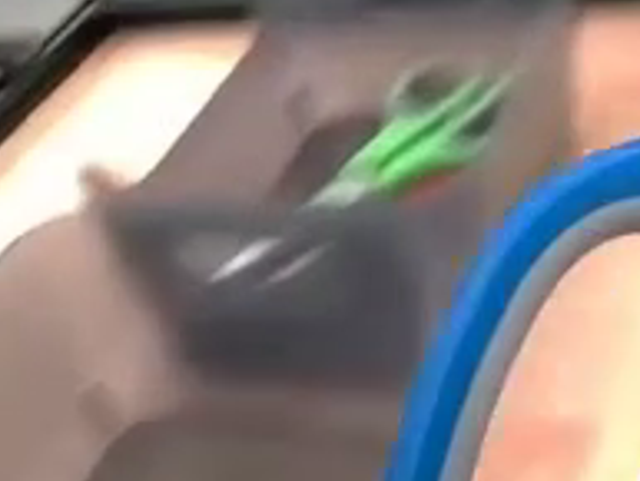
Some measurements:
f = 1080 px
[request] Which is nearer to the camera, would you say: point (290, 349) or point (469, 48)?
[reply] point (290, 349)
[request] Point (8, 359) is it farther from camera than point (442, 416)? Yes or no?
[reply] yes
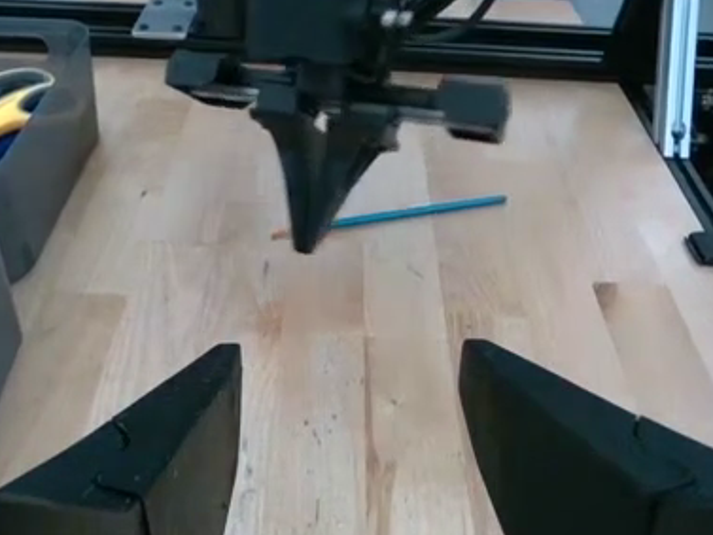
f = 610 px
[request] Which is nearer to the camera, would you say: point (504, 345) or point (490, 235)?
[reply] point (504, 345)
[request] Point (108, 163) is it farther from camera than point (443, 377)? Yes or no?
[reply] yes
